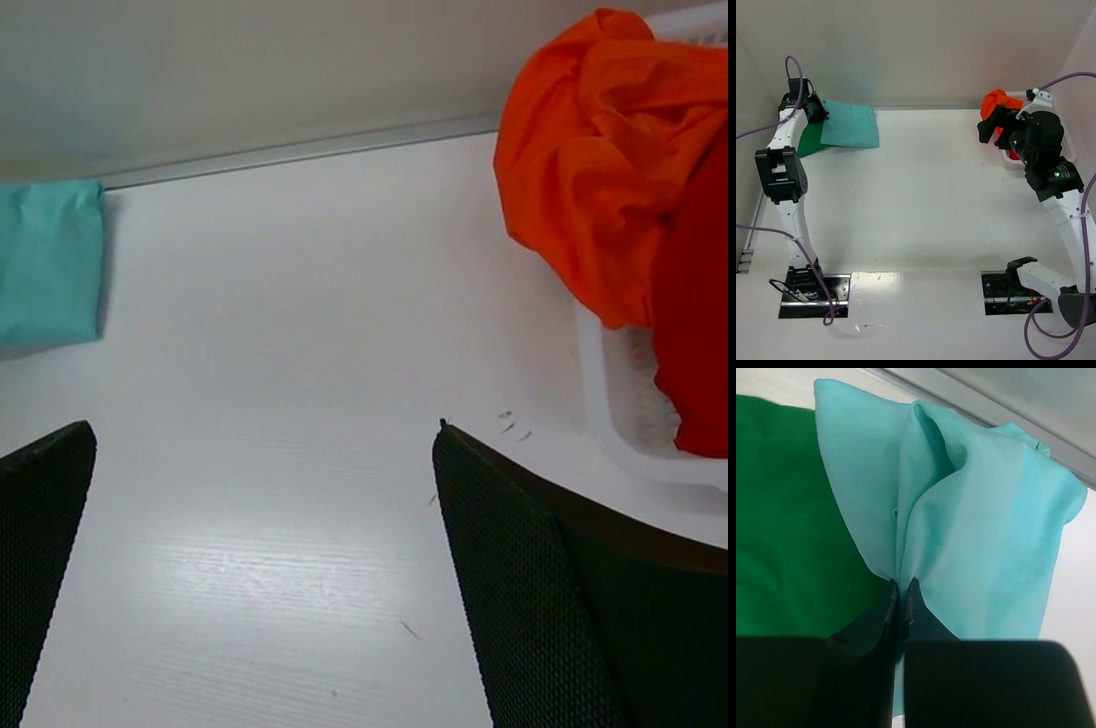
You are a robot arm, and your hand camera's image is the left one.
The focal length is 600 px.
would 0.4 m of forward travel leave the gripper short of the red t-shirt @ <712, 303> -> Nope
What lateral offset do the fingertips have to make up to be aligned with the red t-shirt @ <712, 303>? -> Right: 10.7 in
